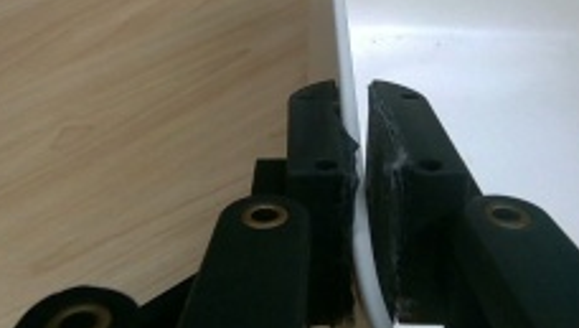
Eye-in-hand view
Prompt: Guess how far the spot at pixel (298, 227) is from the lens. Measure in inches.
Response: 2.8 in

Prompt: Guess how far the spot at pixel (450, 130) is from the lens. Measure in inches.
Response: 10.2 in

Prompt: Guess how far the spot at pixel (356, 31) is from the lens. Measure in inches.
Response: 11.4 in

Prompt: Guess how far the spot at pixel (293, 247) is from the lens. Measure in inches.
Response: 2.6 in

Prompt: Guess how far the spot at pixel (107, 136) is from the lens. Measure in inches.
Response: 10.6 in

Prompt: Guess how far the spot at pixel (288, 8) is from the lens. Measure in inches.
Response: 12.8 in

